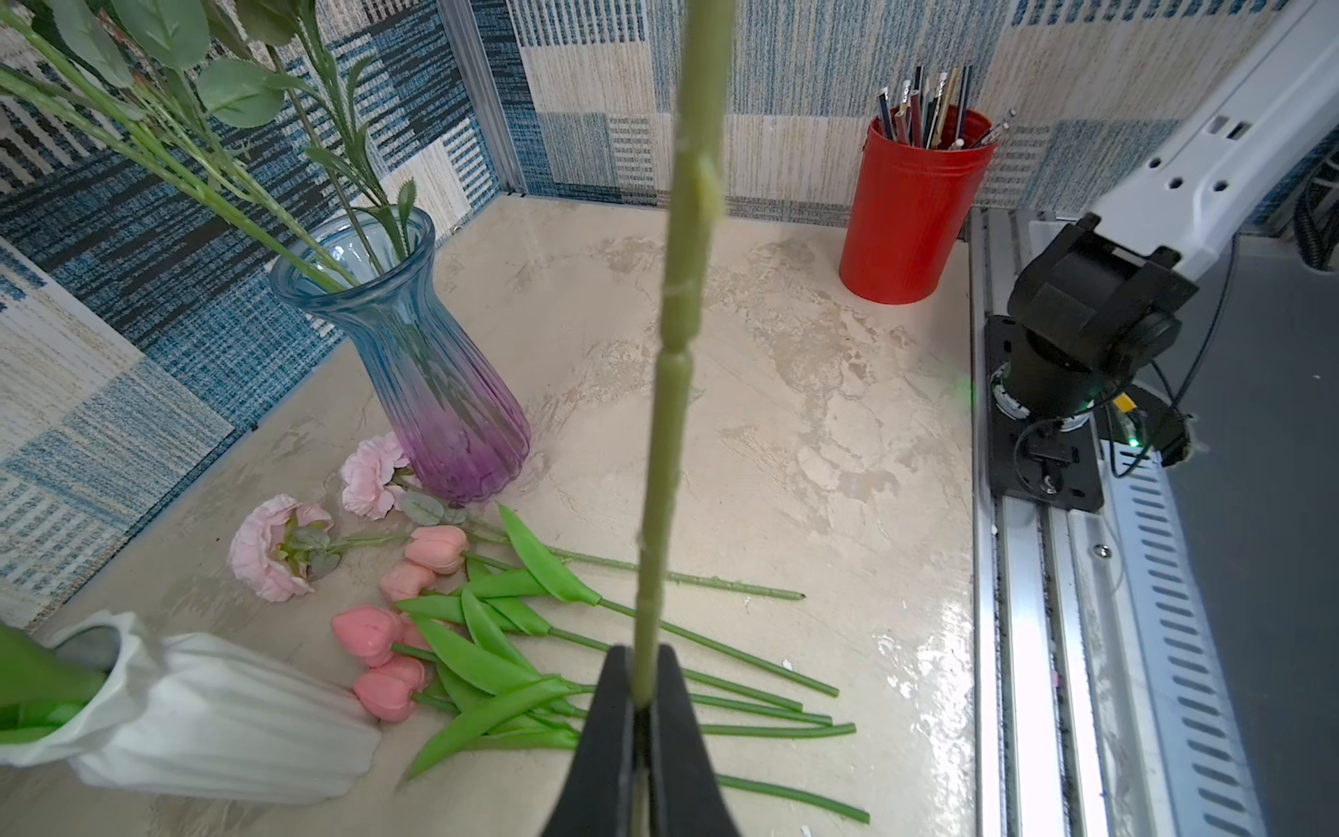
Sorting objects by depth in ascending order, with depth measured from the camera, which comes first, the white vase or the soft pink rose @ 258,538? -> the white vase
For a grab at the centre of this view, which way should the robot correct to get the white vase, left or right? -> left
If the robot grabbed at the view's centre and missed the soft pink rose @ 258,538, which way should the next attempt move, left or right? -> left
